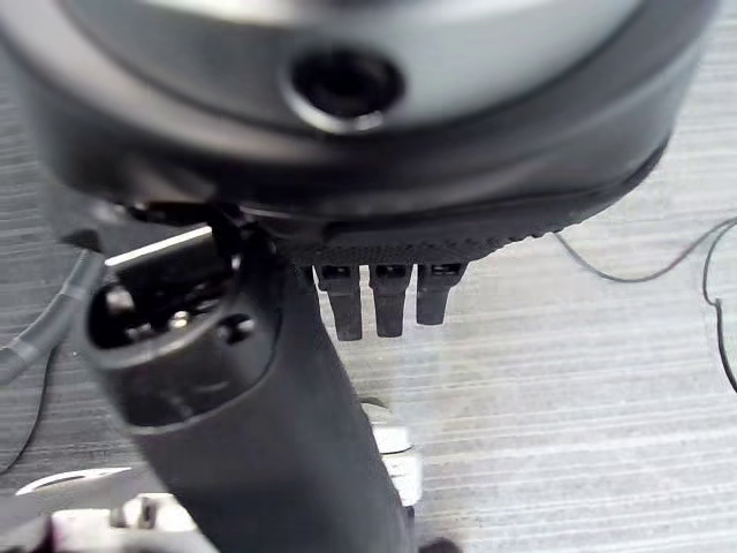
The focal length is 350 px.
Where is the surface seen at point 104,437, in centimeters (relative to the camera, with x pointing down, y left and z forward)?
(29.9, 53.4, 69.9)

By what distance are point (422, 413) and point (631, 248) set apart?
19.34 inches

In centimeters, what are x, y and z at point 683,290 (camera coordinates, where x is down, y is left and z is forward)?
(0.2, -56.7, 62.2)

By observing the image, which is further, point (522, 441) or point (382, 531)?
point (522, 441)

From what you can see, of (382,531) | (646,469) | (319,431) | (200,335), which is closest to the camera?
(200,335)

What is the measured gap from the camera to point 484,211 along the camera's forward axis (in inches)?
2.45

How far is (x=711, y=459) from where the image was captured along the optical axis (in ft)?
1.945

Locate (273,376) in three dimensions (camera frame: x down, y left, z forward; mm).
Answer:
(16, 18, 65)

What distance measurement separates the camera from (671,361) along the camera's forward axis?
2.014 ft

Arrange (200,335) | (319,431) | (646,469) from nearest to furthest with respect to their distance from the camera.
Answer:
(200,335)
(319,431)
(646,469)

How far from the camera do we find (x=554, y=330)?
2.092ft

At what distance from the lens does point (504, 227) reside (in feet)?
0.221

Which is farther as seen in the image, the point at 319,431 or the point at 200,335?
the point at 319,431

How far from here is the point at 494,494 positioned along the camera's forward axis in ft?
2.038

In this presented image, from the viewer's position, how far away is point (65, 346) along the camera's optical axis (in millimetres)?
725

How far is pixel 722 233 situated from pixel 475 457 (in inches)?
23.97

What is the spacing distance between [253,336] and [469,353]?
0.633 meters

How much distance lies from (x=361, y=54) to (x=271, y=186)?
0.072 ft

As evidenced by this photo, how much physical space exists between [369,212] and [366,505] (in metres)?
0.078

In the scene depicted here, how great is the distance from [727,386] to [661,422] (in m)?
0.132

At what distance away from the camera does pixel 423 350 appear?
656 millimetres

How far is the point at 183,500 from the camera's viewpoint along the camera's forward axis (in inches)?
2.53
